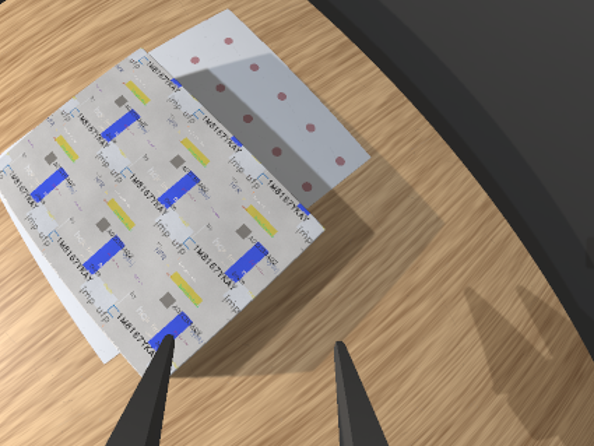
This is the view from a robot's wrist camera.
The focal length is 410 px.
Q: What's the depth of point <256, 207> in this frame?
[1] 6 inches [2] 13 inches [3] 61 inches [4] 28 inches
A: 2
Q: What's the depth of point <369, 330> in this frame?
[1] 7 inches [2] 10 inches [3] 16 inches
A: 3
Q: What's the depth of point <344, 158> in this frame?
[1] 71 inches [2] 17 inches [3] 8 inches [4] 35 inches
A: 2
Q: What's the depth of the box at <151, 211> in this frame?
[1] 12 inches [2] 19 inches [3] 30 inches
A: 1
